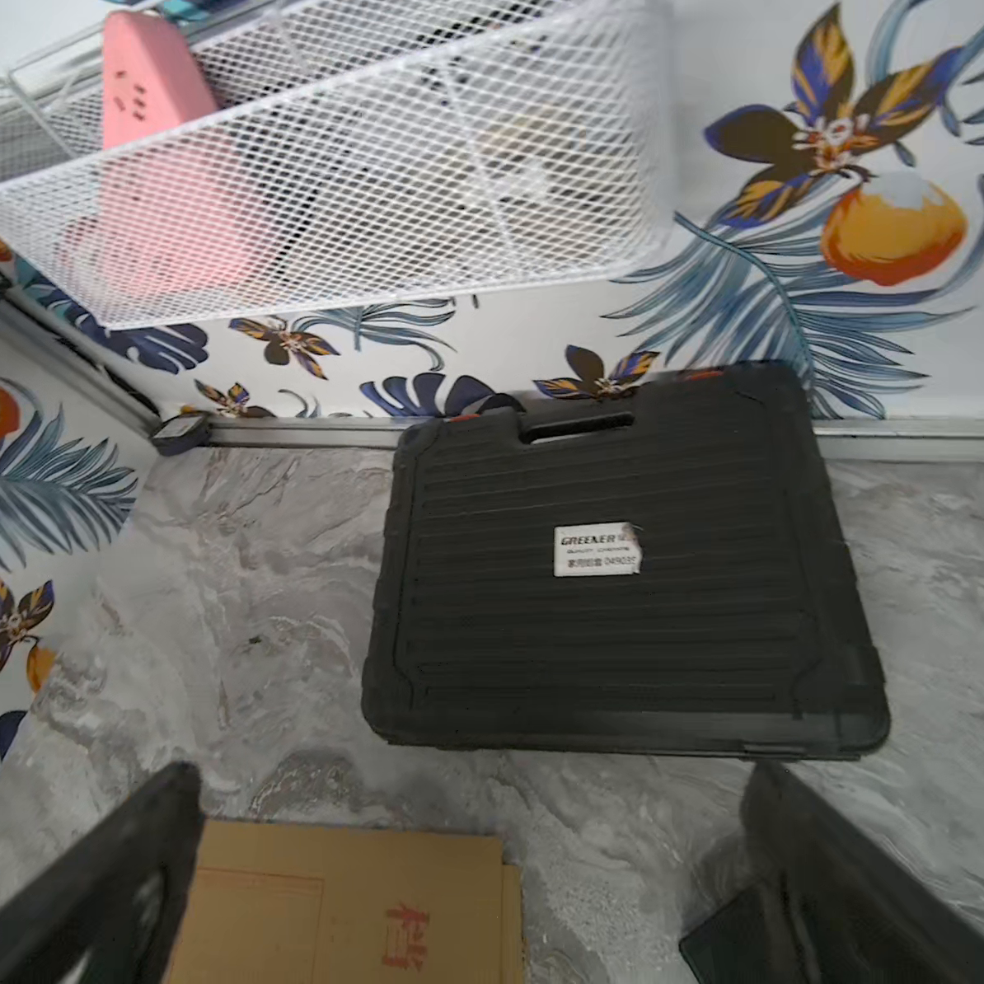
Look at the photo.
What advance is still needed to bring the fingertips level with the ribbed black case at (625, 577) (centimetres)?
28.8 cm
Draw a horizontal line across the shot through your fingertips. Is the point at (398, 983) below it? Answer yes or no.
yes
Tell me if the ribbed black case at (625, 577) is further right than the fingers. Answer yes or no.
yes
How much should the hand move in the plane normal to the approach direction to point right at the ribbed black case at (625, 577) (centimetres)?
right: 11.2 cm, then down: 16.5 cm
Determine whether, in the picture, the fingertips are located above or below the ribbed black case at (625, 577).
below
